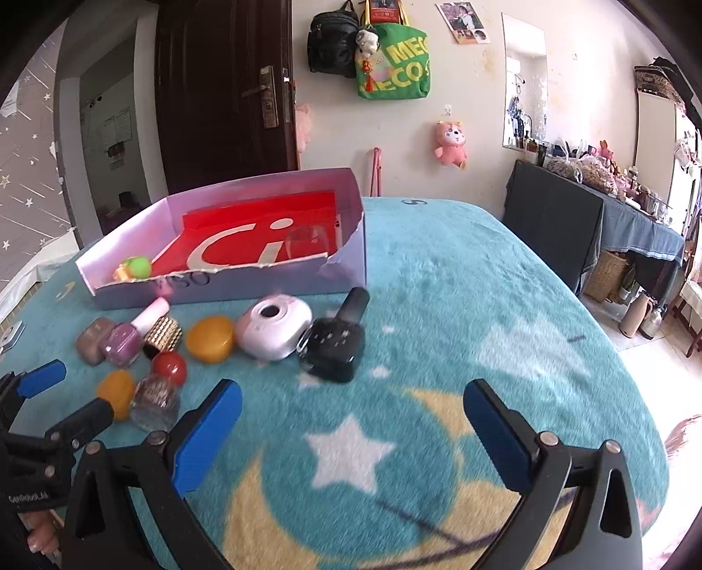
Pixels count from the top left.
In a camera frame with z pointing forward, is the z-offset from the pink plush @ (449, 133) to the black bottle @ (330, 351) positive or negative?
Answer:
negative
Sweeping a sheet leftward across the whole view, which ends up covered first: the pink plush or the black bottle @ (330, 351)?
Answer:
the pink plush
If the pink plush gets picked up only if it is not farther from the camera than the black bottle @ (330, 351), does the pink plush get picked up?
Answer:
no
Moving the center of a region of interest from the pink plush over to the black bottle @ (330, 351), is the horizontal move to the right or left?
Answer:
left
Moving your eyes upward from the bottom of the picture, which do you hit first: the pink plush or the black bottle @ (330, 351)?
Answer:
the black bottle
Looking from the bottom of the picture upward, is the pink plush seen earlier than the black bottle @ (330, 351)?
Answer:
no
